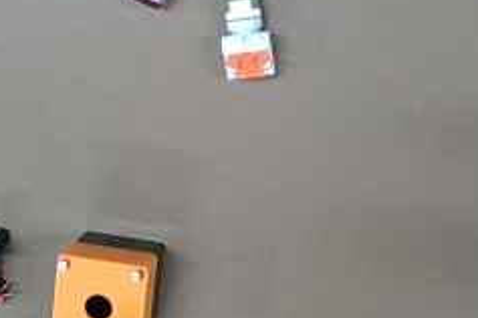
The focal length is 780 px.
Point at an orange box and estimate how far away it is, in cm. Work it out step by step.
Position in the image: (107, 272)
Edge pixels: (56, 288), (156, 301)
Apparent size = sqrt((156 - 56)^2 + (301 - 288)^2) = 101 px
Real size: about 7.8 cm
Depth = focal length * real size / apparent size = 780 * 7.8 / 101 = 60.2 cm
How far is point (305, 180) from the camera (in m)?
0.641
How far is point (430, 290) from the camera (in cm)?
64.8
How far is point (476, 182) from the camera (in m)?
0.633
